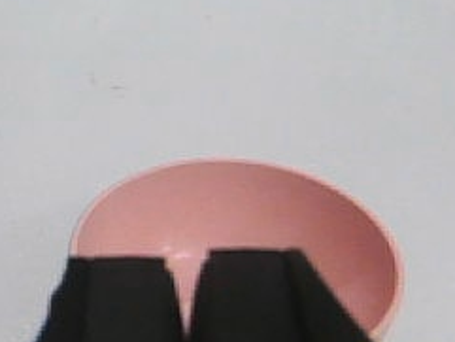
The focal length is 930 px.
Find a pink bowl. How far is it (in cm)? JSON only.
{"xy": [176, 212], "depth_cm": 43.0}
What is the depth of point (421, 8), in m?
0.751
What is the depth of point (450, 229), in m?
0.490
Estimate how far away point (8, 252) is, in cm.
46.1
